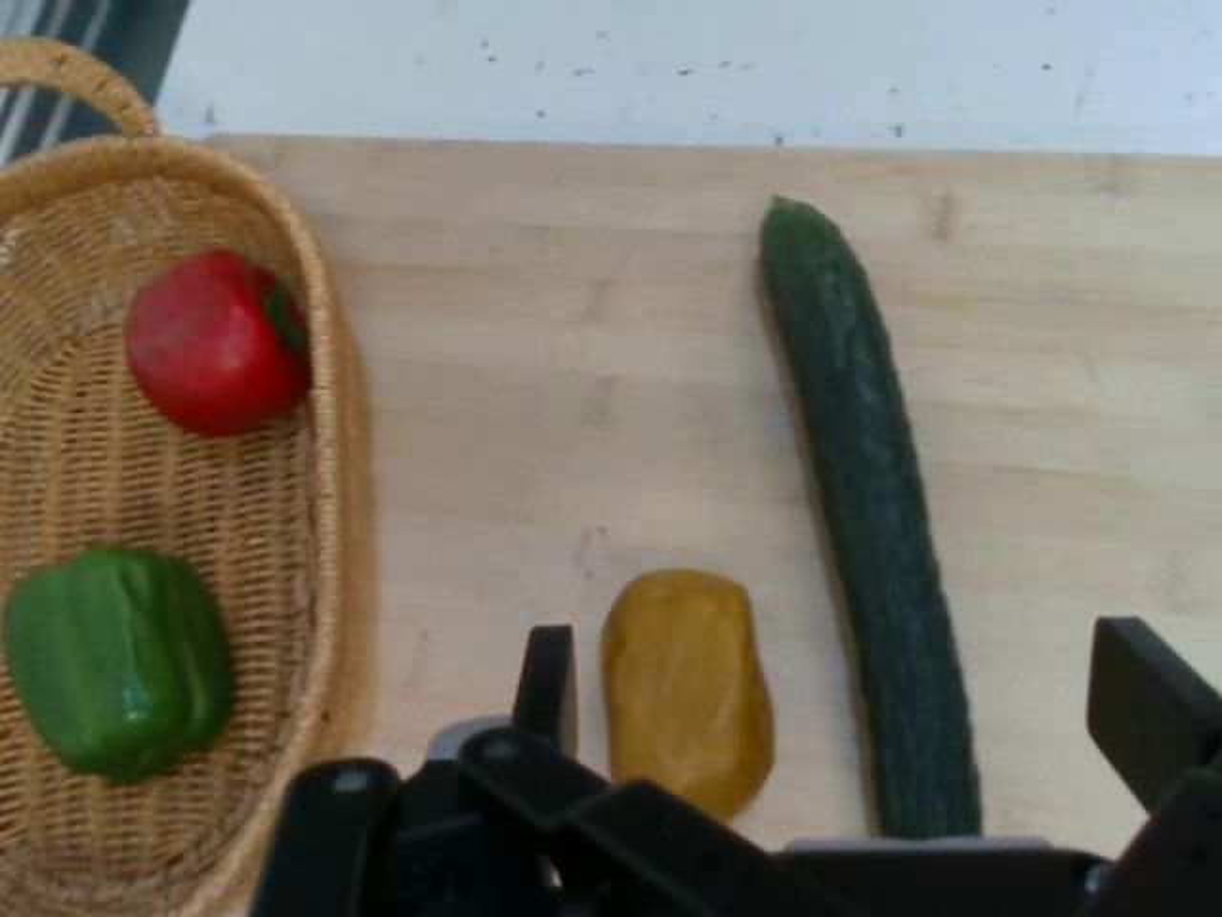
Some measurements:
the glossy green bell pepper seen at (117, 650) depth (from camera): 17.1 inches
true distance the red pepper seen at (218, 354) to the dark green cucumber seen at (829, 323): 9.6 inches
the dark green cucumber-the basket closer to camera: the dark green cucumber
the red pepper seen at (218, 354) aperture needed: 2.8 inches
